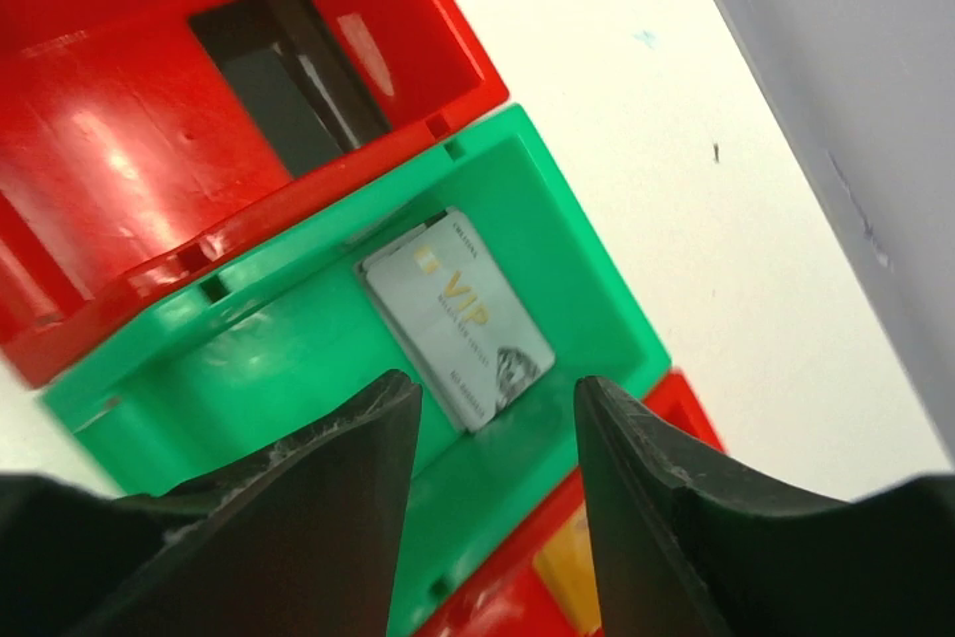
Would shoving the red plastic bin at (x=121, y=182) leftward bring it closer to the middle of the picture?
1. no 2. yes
1. no
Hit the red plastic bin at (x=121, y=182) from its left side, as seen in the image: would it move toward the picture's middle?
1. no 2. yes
2. yes
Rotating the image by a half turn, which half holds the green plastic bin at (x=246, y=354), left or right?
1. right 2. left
1. right
